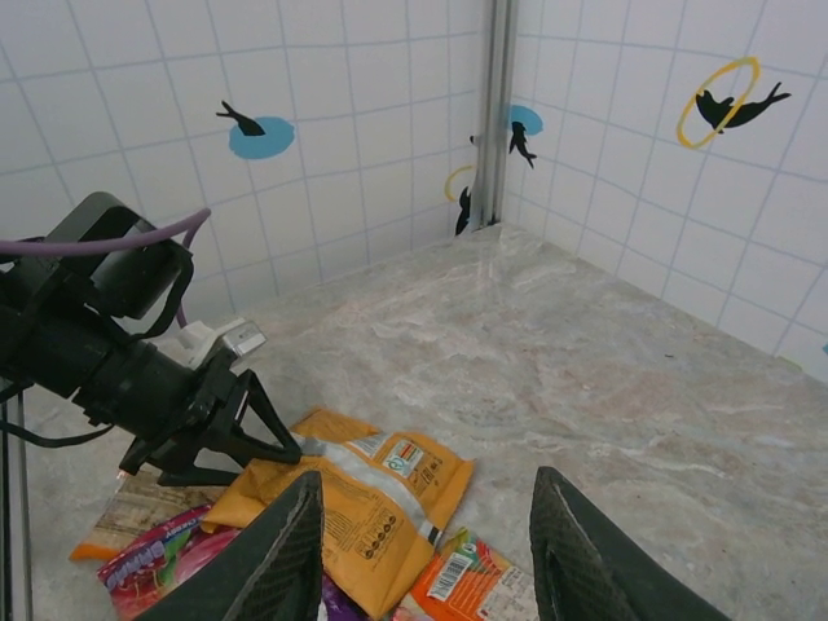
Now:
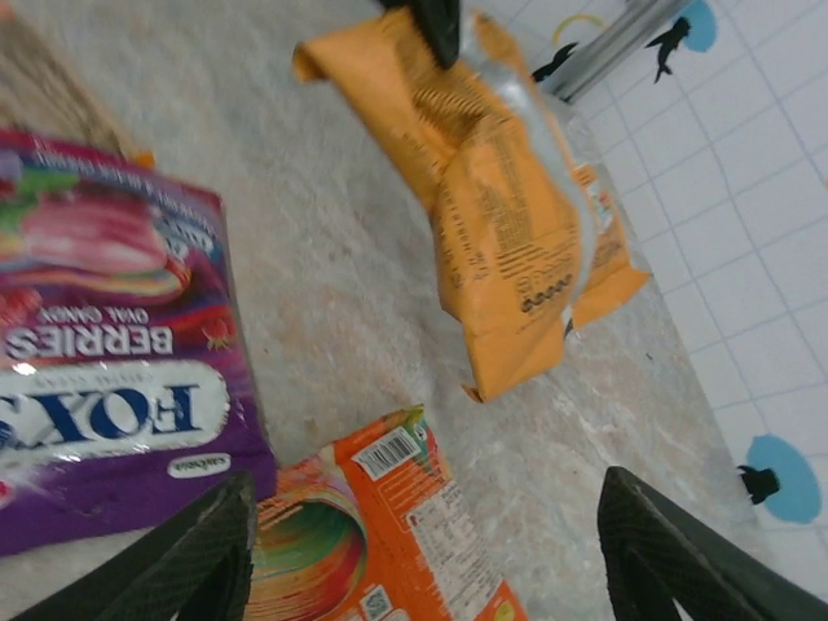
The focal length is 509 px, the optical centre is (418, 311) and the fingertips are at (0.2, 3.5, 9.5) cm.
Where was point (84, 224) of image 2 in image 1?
[202, 554]
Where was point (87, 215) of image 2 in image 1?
[203, 547]
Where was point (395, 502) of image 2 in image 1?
[465, 607]
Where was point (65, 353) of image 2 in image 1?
out of view
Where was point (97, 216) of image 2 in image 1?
[208, 544]
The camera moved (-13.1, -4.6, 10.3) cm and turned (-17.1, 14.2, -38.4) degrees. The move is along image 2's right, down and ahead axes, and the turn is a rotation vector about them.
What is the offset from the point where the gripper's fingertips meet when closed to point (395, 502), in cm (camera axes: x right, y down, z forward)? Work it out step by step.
Match in image 1: (465, 607)
Lens distortion: small
Corrected for the turn = (465, 607) rotated by (17.1, -14.2, 38.4) degrees = (213, 376)
Shift in x = 213 − 395 = -182 px
Pixels from centre = 213 − 418 = -205 px
Depth = (focal length × move right − pixels from centre × move ahead) / shift = (509 × (-13.1) − (-205) × 10.3) / (-182) = (-6667.9 − (-2111.5)) / (-182) = -4556.4 / (-182) = 25.0 cm
Right of the camera = (x − centre x) × depth / focal length = (395 − 418) × 25.0 / 509 = -1.1 cm
Down from the camera = (y − centre y) × depth / focal length = (502 − 311) × 25.0 / 509 = 9.4 cm
Offset = (right, down, depth) − fingertips = (-1.1, 9.4, 25.0) − (0.2, 3.5, 9.5) = (-1.3, 5.9, 15.5) cm
If I closed now, would that point be between the fingertips? no
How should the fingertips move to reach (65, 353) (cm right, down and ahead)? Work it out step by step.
Match in image 1: out of view, so can't triangulate
Estimated depth ≈ 18.1 cm
Right of the camera ≈ -12.8 cm
Down from the camera ≈ 1.5 cm
Offset = (right, down, depth) − fingertips = (-12.8, 1.5, 18.1) − (0.2, 3.5, 9.5) = (-13.0, -2.0, 8.6) cm
If I closed now, would that point be between the fingertips? no
